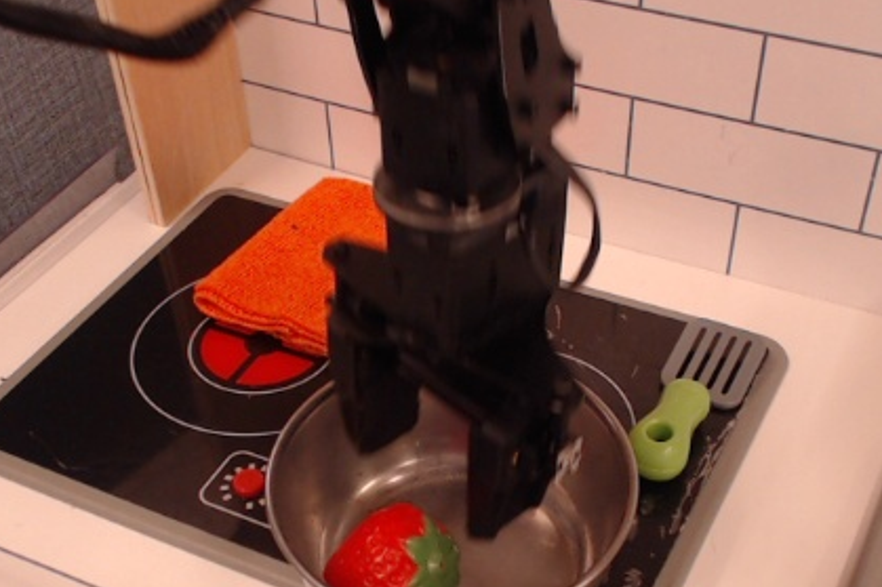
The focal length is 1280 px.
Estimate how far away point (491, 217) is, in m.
0.33
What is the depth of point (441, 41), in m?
0.33
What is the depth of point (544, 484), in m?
0.39
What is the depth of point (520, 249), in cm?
35.7
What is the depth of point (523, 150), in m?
0.32
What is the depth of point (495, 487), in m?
0.37
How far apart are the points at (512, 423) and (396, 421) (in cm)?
7.7
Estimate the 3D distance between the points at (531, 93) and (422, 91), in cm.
2.7
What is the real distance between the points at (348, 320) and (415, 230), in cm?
6.9
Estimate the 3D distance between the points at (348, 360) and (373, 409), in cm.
2.3
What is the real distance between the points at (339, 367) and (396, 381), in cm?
2.1
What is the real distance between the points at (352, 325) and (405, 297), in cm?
3.5
